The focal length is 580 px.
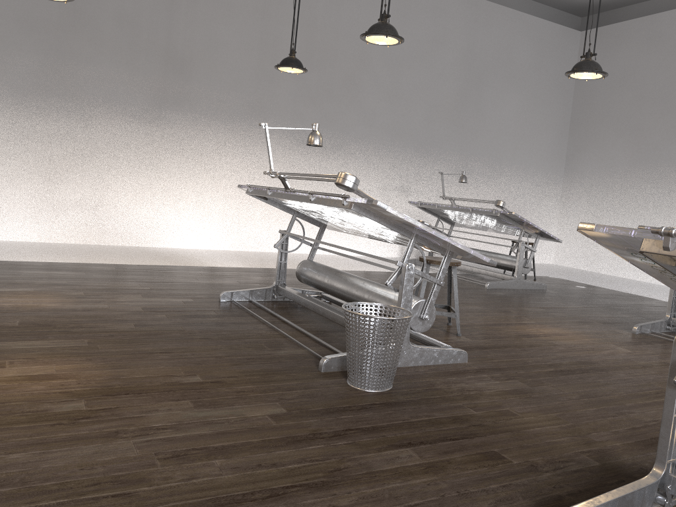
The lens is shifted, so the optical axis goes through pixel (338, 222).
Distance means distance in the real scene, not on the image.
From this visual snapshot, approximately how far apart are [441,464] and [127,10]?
6721mm

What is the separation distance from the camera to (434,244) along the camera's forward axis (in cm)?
337

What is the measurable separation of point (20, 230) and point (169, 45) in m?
2.85

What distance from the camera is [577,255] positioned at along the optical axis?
34.8 feet

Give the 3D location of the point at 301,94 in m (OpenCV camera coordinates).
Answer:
(-0.52, -1.81, 8.27)

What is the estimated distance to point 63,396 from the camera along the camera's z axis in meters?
2.35

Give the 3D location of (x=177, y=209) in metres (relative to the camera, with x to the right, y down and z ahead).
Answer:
(-2.08, -0.17, 7.59)

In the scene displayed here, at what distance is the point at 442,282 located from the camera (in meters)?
3.38

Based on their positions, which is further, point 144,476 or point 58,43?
point 58,43

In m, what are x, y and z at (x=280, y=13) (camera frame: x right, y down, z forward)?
(-0.79, -2.87, 8.01)

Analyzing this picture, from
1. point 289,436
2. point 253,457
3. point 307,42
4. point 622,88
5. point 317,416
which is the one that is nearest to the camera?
point 253,457

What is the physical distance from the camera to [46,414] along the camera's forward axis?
2.17m

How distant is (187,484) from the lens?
1.78 m

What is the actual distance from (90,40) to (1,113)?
131cm

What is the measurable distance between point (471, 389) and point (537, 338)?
1.57 metres

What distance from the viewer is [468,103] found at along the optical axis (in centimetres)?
973

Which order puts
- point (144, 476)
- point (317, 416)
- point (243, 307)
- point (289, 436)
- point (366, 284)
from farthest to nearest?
point (243, 307) > point (366, 284) > point (317, 416) > point (289, 436) > point (144, 476)

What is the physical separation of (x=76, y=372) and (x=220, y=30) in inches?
234

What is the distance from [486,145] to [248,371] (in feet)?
26.2

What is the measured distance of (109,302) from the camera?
412 centimetres

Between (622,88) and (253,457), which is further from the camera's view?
(622,88)

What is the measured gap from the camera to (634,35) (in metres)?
9.89

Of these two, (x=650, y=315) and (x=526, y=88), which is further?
(x=526, y=88)
